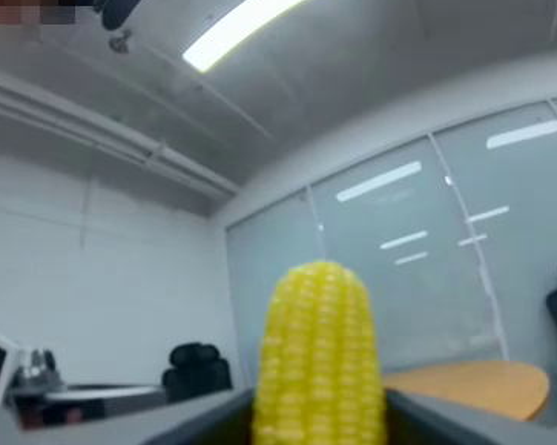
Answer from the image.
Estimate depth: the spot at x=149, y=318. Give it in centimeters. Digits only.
173.5

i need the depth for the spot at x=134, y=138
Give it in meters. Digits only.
1.785

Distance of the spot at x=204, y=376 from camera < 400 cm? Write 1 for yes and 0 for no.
1

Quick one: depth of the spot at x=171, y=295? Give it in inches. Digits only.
78.3

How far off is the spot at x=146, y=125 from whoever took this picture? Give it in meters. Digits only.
2.590

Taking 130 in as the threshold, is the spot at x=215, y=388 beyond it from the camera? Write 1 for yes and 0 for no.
0

